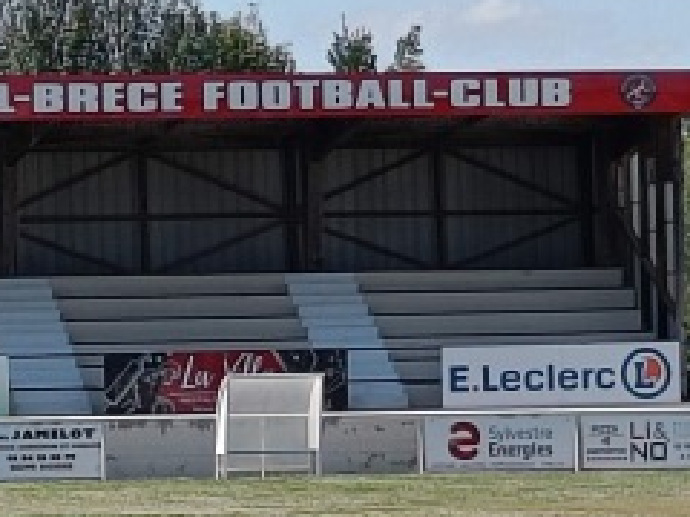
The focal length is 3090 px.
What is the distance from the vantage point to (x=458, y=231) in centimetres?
6796

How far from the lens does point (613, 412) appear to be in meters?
47.5

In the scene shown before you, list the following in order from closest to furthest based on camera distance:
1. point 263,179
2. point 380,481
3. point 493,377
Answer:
point 380,481
point 493,377
point 263,179

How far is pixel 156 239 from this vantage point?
66.7 metres

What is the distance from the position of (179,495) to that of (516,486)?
4661 millimetres

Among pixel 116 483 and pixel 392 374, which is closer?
pixel 116 483

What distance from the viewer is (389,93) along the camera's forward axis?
6190 centimetres

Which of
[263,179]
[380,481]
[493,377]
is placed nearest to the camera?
[380,481]

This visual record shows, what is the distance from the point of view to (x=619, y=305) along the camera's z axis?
6397 cm

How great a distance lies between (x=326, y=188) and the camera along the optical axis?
67.4 meters

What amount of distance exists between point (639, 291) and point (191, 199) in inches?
395

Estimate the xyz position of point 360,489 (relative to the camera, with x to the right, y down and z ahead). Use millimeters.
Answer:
(211, 3098, 41397)

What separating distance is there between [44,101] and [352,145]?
29.5ft

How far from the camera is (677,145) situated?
63210mm

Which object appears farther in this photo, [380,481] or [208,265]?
[208,265]

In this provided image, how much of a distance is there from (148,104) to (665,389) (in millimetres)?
11940

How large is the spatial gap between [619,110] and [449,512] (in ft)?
91.7

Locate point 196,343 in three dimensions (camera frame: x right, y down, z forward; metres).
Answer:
(-2.92, 1.67, 60.89)

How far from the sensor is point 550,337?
2454 inches

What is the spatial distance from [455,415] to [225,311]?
1587cm

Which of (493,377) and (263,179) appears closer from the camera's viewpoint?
(493,377)

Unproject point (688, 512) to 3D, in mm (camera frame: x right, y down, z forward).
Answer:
(3873, 2868, 34898)

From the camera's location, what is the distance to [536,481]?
43.4m
